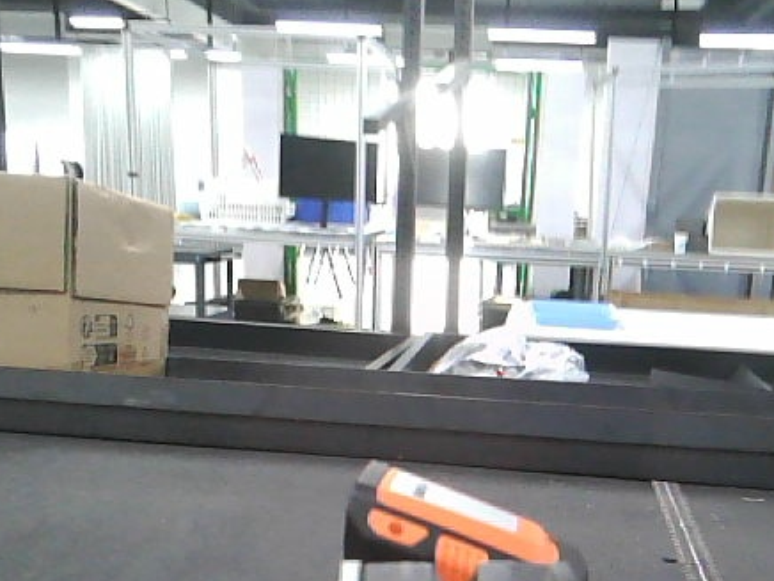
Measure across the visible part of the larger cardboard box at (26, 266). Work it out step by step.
True size ≈ 22.0 cm
Edge pixels: (21, 367), (32, 177)
Apparent size = √((32 - 21)² + (367 - 177)²) = 190 px
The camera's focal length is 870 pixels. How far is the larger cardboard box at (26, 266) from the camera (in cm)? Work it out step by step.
Distance = focal length · true size / apparent size = 870 · 22.0 / 190 = 100.7 cm
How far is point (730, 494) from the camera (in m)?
0.915
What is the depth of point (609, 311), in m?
2.434
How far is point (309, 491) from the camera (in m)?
0.871
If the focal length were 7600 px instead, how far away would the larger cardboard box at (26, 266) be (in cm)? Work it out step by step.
Distance = focal length · true size / apparent size = 7600 · 22.0 / 190 = 880.0 cm
